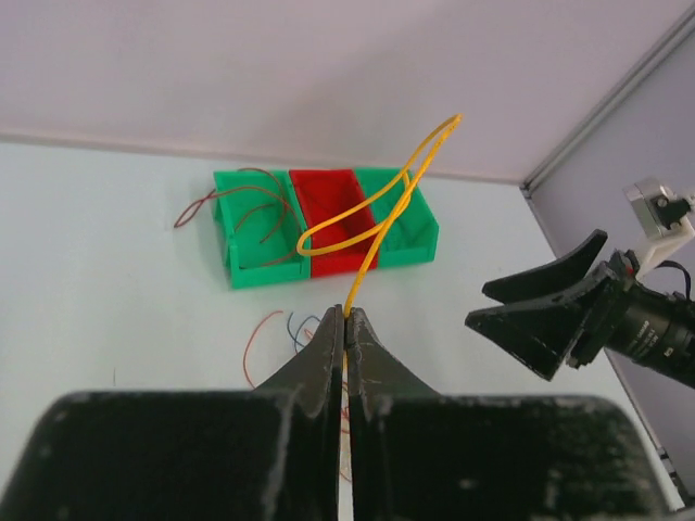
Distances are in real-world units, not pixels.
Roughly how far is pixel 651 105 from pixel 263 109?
2.456ft

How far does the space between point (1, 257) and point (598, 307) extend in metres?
0.69

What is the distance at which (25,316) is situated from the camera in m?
0.53

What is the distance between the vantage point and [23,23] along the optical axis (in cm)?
54.5

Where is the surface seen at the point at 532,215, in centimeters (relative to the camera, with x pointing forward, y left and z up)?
(100.2, -43.0, 11.5)

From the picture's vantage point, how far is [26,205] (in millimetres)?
606

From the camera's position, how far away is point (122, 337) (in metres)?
0.55

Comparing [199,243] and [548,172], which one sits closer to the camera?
[199,243]

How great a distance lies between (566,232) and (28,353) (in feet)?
3.45

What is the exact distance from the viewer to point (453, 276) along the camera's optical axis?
0.81 metres

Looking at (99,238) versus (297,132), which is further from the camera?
(297,132)

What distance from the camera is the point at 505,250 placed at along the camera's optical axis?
90.2cm

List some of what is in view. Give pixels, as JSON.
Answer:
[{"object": "yellow cable", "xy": [380, 206]}, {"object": "brown cable", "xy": [241, 188]}]

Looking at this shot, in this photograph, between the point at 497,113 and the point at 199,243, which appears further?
the point at 497,113

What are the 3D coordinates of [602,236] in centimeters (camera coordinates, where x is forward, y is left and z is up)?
(38.1, -22.7, 2.5)

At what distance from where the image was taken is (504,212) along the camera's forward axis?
0.97 m

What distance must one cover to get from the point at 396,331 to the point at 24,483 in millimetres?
684

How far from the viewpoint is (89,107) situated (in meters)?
0.67
